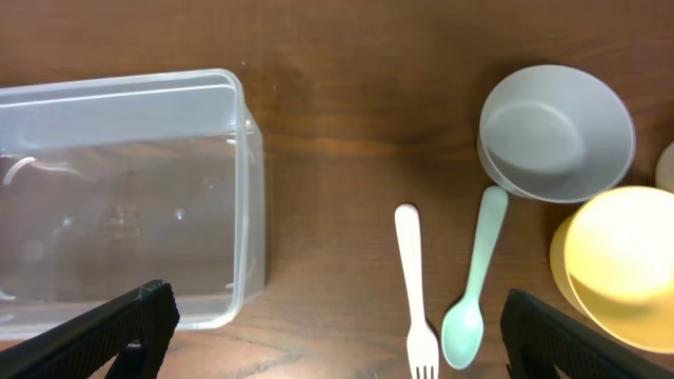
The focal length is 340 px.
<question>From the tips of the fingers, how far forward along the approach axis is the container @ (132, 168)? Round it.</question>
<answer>26cm</answer>
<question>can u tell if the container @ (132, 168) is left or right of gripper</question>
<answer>left</answer>
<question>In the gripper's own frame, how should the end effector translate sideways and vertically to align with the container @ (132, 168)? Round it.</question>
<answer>21cm left, 6cm down</answer>
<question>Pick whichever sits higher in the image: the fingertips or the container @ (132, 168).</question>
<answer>the container @ (132, 168)</answer>
